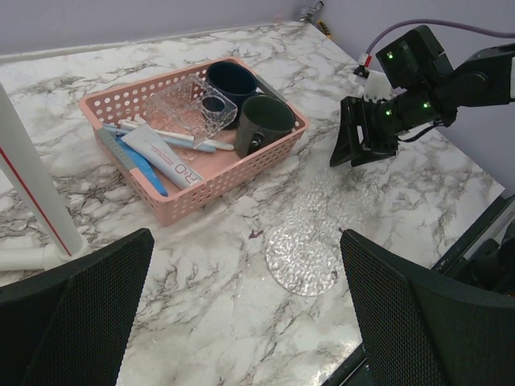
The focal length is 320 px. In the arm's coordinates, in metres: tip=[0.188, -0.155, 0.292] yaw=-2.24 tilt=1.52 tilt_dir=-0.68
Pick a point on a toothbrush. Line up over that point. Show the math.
Toothbrush: at (125, 124)
Going straight down, the gripper lands at: (193, 352)
Gap right in the picture ≈ -0.150 m
Gap up in the picture ≈ 0.312 m
Picture right, in the arm's axes = (cos(yaw), sin(yaw)) = (cos(-2.24), sin(-2.24)) = (-0.620, -0.784)
Picture up, in the arm's axes = (-sin(yaw), cos(yaw)) = (0.784, -0.620)
Move = gap right × picture right + gap up × picture up = -0.150 × (-0.620, -0.784) + 0.312 × (0.784, -0.620) = (0.338, -0.076) m
Goal = tip + move = (0.188, -0.155) + (0.338, -0.076) = (0.526, -0.231) m
Length of the move = √(0.338² + (-0.076)²) = 0.346 m
Lined up already (within 0.02 m)? 0.346 ≥ 0.02, so no
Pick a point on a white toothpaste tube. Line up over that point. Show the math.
White toothpaste tube: at (143, 140)
Going straight down, the gripper lands at: (193, 352)
Gap right in the picture ≈ -0.117 m
Gap up in the picture ≈ 0.285 m
Picture right, in the arm's axes = (cos(yaw), sin(yaw)) = (cos(-2.24), sin(-2.24)) = (-0.620, -0.784)
Picture up, in the arm's axes = (-sin(yaw), cos(yaw)) = (0.784, -0.620)
Move = gap right × picture right + gap up × picture up = -0.117 × (-0.620, -0.784) + 0.285 × (0.784, -0.620) = (0.296, -0.085) m
Goal = tip + move = (0.188, -0.155) + (0.296, -0.085) = (0.484, -0.240) m
Length of the move = √(0.296² + (-0.085)²) = 0.308 m
Lined up already (within 0.02 m)? 0.308 ≥ 0.02, so no
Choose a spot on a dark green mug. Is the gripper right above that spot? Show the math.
Dark green mug: at (267, 120)
Going straight down, the gripper lands at: (193, 352)
Gap right in the picture ≈ 0.072 m
Gap up in the picture ≈ 0.350 m
Picture right, in the arm's axes = (cos(yaw), sin(yaw)) = (cos(-2.24), sin(-2.24)) = (-0.620, -0.784)
Picture up, in the arm's axes = (-sin(yaw), cos(yaw)) = (0.784, -0.620)
Move = gap right × picture right + gap up × picture up = 0.072 × (-0.620, -0.784) + 0.350 × (0.784, -0.620) = (0.230, -0.273) m
Goal = tip + move = (0.188, -0.155) + (0.230, -0.273) = (0.418, -0.428) m
Length of the move = √(0.230² + (-0.273)²) = 0.357 m
Lined up (within 0.02 m)? 0.357 ≥ 0.02, so no
